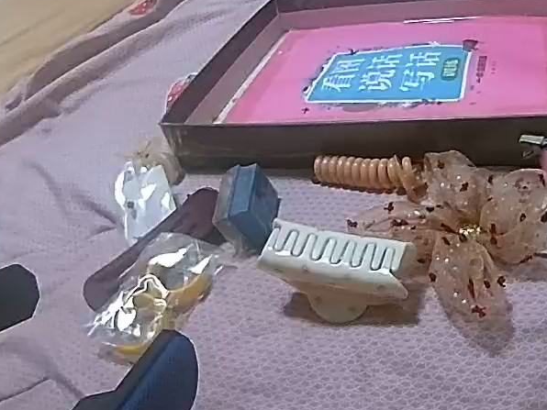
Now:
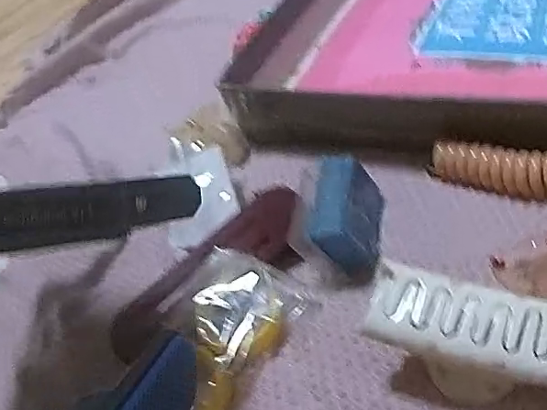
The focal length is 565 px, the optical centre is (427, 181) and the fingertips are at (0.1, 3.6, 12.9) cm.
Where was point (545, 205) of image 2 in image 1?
[391, 194]
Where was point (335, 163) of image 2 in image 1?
[244, 169]
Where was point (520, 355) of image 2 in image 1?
[361, 268]
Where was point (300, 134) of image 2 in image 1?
[221, 160]
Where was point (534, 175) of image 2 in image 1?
[381, 173]
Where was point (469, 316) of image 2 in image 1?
[329, 248]
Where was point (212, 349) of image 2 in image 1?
[156, 294]
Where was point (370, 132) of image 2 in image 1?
[271, 155]
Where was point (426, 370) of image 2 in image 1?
[307, 301]
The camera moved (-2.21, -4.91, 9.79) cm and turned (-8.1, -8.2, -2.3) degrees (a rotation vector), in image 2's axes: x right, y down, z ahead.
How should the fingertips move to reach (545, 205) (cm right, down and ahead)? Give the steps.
In image 1: (391, 194)
Lens distortion: small
Corrected for the turn = (391, 194) rotated by (8.1, 8.2, 2.3) degrees = (473, 114)
Parallax in y = 114 − 205 = -91 px
Pixels from centre = 114 − 181 = -67 px
Depth = (focal length × move down − pixels from centre × move ahead) ÷ parallax = (565 × (-4.91) − (-67) × 9.79) ÷ (-91) = (-2774.15 − (-655.93)) ÷ (-91) = -2118.22 ÷ (-91) = 23.3 cm
Right of the camera = (x − centre x) × depth ÷ focal length = (545 − 427) × 23.3 ÷ 565 = 4.9 cm
Down from the camera = (y − centre y) × depth ÷ focal length = (205 − 181) × 23.3 ÷ 565 = 1.0 cm
Offset = (right, down, depth) − fingertips = (4.9, 1.0, 23.3) − (0.1, 3.6, 12.9) = (4.8, -2.6, 10.4) cm
Would closing now pinch that exact spot? no
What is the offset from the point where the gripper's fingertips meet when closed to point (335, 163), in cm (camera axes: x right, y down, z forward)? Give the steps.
In image 1: (244, 169)
Lens distortion: small
Corrected for the turn = (244, 169) rotated by (8.1, 8.2, 2.3) degrees = (330, 84)
Parallax in y = 84 − 163 = -79 px
Pixels from centre = 84 − 181 = -97 px
Depth = (focal length × move down − pixels from centre × move ahead) ÷ parallax = (565 × (-4.91) − (-97) × 9.79) ÷ (-79) = (-2774.15 − (-949.63)) ÷ (-79) = -1824.52 ÷ (-79) = 23.1 cm
Right of the camera = (x − centre x) × depth ÷ focal length = (335 − 427) × 23.1 ÷ 565 = -3.8 cm
Down from the camera = (y − centre y) × depth ÷ focal length = (163 − 181) × 23.1 ÷ 565 = -0.7 cm
Offset = (right, down, depth) − fingertips = (-3.8, -0.7, 23.1) − (0.1, 3.6, 12.9) = (-3.9, -4.3, 10.2) cm
Would closing now pinch that exact spot? no
